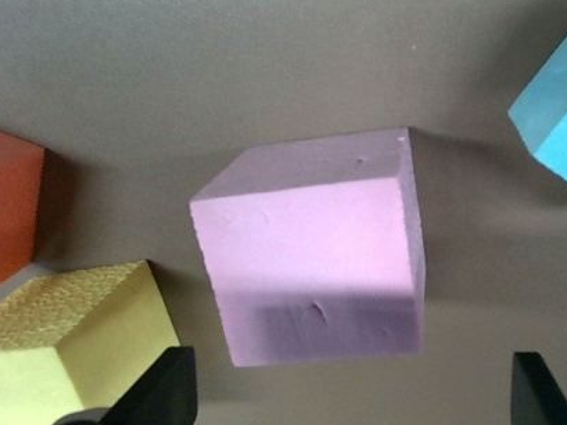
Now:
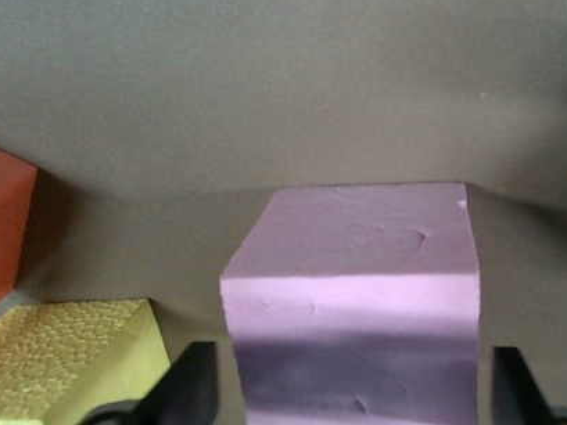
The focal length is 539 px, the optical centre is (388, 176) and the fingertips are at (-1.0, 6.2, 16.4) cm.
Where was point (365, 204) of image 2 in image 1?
[319, 148]
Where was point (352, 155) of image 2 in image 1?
[309, 112]
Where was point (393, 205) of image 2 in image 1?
[342, 146]
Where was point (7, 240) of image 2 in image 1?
[19, 212]
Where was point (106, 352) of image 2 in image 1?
[109, 299]
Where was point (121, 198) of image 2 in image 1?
[118, 169]
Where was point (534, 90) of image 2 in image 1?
[458, 38]
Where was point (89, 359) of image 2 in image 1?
[95, 304]
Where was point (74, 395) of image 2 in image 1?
[82, 329]
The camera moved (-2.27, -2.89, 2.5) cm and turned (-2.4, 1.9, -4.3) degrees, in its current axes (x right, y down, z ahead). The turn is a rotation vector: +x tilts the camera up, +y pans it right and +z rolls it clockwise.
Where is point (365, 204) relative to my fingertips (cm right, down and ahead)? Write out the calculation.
Same point in image 1: (319, 148)
Lens distortion: small
Corrected for the turn = (319, 148) rotated by (2.4, -1.9, 4.3) degrees = (304, 119)
Parallax in y = 119 - 204 = -85 px
Pixels from centre = 119 - 176 = -57 px
Depth = (focal length * move down - pixels from centre * move ahead) / parallax = (539 * (-2.89) - (-57) * 2.5) / (-85) = (-1557.71 - (-142.5)) / (-85) = -1415.21 / (-85) = 16.6 cm
Right of the camera = (x - centre x) * depth / focal length = (365 - 388) * 16.6 / 539 = -0.7 cm
Down from the camera = (y - centre y) * depth / focal length = (204 - 176) * 16.6 / 539 = 0.9 cm
Offset = (right, down, depth) - fingertips = (-0.7, 0.9, 16.6) - (-1.0, 6.2, 16.4) = (0.3, -5.3, 0.2) cm
Between the fingers? no
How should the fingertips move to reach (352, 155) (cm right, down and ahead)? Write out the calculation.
Same point in image 1: (309, 112)
Lens distortion: small
Corrected for the turn = (309, 112) rotated by (2.4, -1.9, 4.3) degrees = (296, 82)
Parallax in y = 82 - 155 = -73 px
Pixels from centre = 82 - 176 = -94 px
Depth = (focal length * move down - pixels from centre * move ahead) / parallax = (539 * (-2.89) - (-94) * 2.5) / (-73) = (-1557.71 - (-235)) / (-73) = -1322.71 / (-73) = 18.1 cm
Right of the camera = (x - centre x) * depth / focal length = (352 - 388) * 18.1 / 539 = -1.2 cm
Down from the camera = (y - centre y) * depth / focal length = (155 - 176) * 18.1 / 539 = -0.7 cm
Offset = (right, down, depth) - fingertips = (-1.2, -0.7, 18.1) - (-1.0, 6.2, 16.4) = (-0.2, -6.9, 1.7) cm
Between the fingers? no
